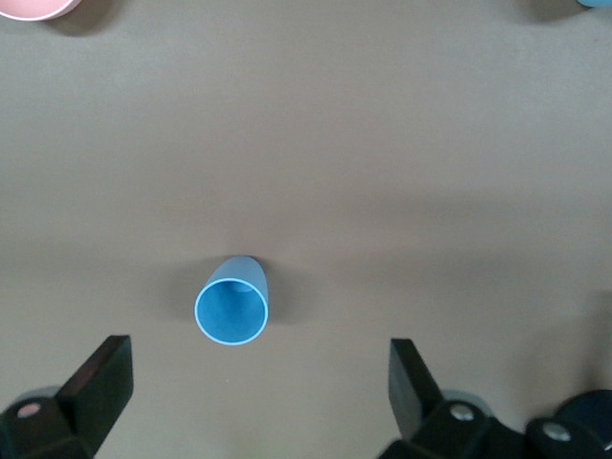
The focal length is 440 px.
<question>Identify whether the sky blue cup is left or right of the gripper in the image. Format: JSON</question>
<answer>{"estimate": "left"}</answer>
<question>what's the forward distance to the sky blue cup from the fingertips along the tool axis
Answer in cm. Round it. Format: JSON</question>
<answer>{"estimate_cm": 37}</answer>
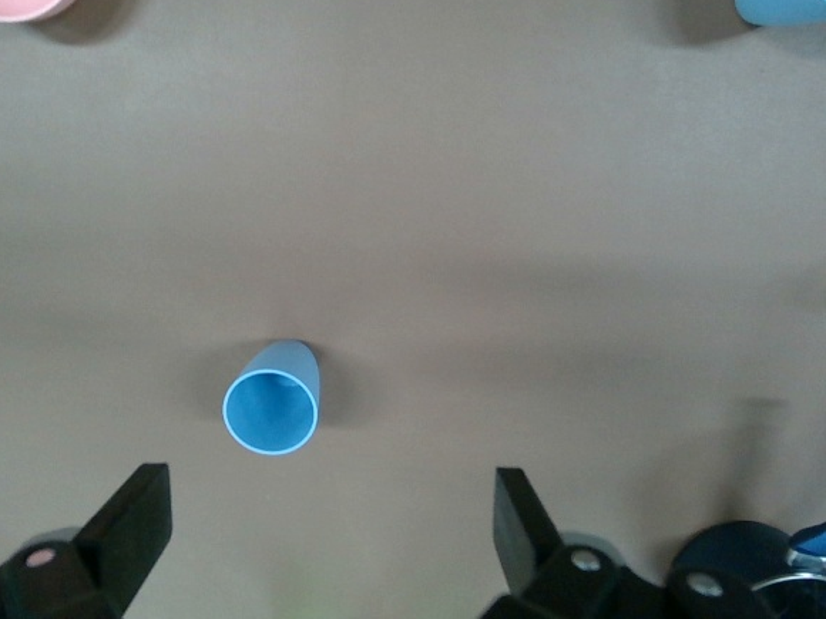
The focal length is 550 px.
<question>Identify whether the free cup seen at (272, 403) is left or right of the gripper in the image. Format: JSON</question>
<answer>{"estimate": "left"}</answer>
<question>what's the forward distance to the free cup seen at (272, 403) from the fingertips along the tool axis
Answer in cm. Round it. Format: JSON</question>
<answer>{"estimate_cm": 36}</answer>
